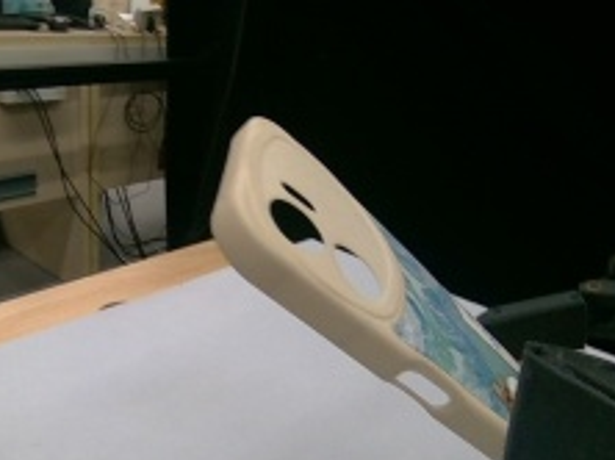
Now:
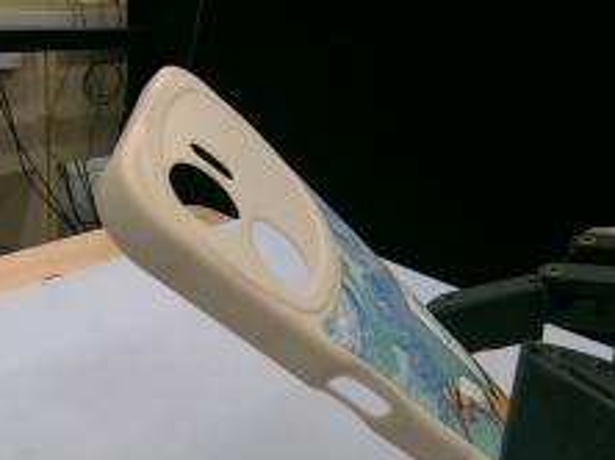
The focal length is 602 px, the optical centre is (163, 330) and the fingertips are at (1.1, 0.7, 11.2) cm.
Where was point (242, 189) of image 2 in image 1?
[323, 219]
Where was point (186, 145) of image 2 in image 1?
[279, 184]
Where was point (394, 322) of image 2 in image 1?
[450, 329]
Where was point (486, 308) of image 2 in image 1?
[531, 320]
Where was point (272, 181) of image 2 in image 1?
[346, 212]
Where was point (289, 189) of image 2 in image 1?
[359, 219]
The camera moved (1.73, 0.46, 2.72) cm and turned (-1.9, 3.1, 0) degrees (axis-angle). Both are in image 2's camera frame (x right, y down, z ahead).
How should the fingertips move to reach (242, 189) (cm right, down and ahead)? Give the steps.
In image 1: (323, 219)
Lens distortion: small
Corrected for the turn = (323, 219) rotated by (1.9, -3.1, 0) degrees = (290, 200)
Parallax in x = 290 - 242 = 48 px
Pixels from centre = 290 - 163 = 127 px
Depth = (focal length · move right - pixels from centre · move ahead) / parallax = (602 · 1.73 - 127 · 2.72) / 48 = (1041.46 - 345.44) / 48 = 696.02 / 48 = 14.5 cm
Right of the camera = (x - centre x) · depth / focal length = (242 - 163) · 14.5 / 602 = 1.9 cm
Down from the camera = (y - centre y) · depth / focal length = (189 - 330) · 14.5 / 602 = -3.4 cm
From the fingertips = (right, down, depth) - fingertips = (1.9, -3.4, 14.5) - (1.1, 0.7, 11.2) = (0.8, -4.1, 3.3) cm
Is that point where the fingertips would close? no
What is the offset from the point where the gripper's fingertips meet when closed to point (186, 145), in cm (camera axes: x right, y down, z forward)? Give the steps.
In image 1: (279, 184)
Lens distortion: small
Corrected for the turn = (279, 184) rotated by (1.9, -3.1, 0) degrees = (246, 164)
Parallax in x = 246 - 186 = 60 px
Pixels from centre = 246 - 163 = 83 px
Depth = (focal length · move right - pixels from centre · move ahead) / parallax = (602 · 1.73 - 83 · 2.72) / 60 = (1041.46 - 225.76) / 60 = 815.7 / 60 = 13.6 cm
Right of the camera = (x - centre x) · depth / focal length = (186 - 163) · 13.6 / 602 = 0.5 cm
Down from the camera = (y - centre y) · depth / focal length = (145 - 330) · 13.6 / 602 = -4.2 cm
From the fingertips = (right, down, depth) - fingertips = (0.5, -4.2, 13.6) - (1.1, 0.7, 11.2) = (-0.6, -4.9, 2.4) cm
Is that point where the fingertips would close? no
